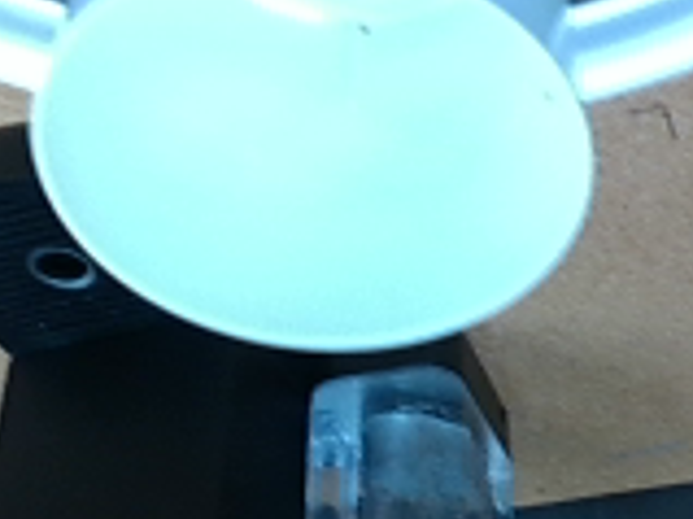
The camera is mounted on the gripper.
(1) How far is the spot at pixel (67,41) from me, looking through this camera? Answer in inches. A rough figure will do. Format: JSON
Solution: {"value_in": 6}
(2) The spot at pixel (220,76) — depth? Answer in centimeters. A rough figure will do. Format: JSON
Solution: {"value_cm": 22}
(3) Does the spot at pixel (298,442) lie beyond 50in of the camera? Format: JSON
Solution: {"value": false}
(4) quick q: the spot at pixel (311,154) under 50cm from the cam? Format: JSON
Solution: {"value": true}
